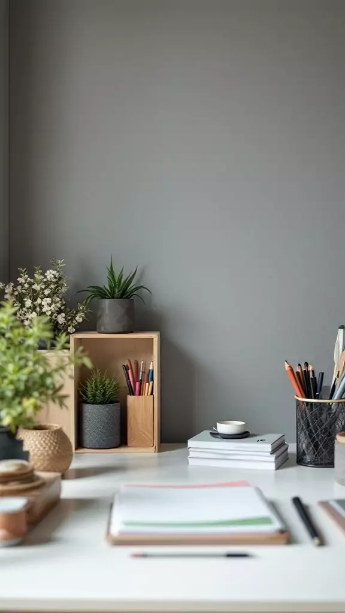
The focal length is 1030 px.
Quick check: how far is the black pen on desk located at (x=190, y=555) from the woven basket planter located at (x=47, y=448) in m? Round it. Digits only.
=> 0.4
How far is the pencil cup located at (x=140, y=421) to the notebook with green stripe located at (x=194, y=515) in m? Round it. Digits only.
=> 0.6
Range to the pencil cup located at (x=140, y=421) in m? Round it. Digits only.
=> 1.9
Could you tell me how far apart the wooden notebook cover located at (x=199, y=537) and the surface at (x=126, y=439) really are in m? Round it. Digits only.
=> 0.7
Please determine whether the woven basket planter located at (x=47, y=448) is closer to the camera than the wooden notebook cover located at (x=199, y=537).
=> No
